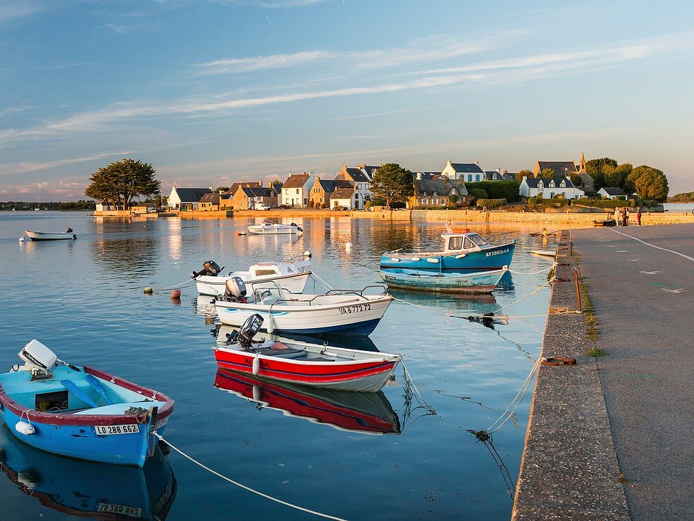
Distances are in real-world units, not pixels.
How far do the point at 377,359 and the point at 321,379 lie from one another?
166 centimetres

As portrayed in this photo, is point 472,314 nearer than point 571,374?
No

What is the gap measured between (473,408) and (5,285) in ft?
117

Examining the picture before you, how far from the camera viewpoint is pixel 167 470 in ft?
35.7

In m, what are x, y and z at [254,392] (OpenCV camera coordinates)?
(-2.42, 3.47, 15.56)

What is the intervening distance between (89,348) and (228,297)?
216 inches

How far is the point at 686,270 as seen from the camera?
996 inches

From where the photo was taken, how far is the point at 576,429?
342 inches

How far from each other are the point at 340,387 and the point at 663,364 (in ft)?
23.7

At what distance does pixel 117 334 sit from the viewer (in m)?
22.9

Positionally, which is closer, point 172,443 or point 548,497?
point 548,497

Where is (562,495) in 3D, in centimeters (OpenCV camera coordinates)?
(246, 267, 680)

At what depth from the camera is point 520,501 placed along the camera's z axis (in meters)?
6.68

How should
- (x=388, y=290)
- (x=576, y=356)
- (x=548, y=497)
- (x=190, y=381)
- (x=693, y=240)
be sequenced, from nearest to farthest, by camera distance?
(x=548, y=497) < (x=576, y=356) < (x=190, y=381) < (x=388, y=290) < (x=693, y=240)

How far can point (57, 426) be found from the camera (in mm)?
10979

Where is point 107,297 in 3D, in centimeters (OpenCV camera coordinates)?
(-1326, 207, 3258)

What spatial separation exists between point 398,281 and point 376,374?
19.6m

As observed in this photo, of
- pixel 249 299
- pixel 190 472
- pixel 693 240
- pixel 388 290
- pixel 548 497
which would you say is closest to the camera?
pixel 548 497

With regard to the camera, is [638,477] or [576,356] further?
[576,356]

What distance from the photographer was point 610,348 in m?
13.4

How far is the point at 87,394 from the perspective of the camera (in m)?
12.6

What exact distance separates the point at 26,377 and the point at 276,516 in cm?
768

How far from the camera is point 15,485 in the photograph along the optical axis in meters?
10.6
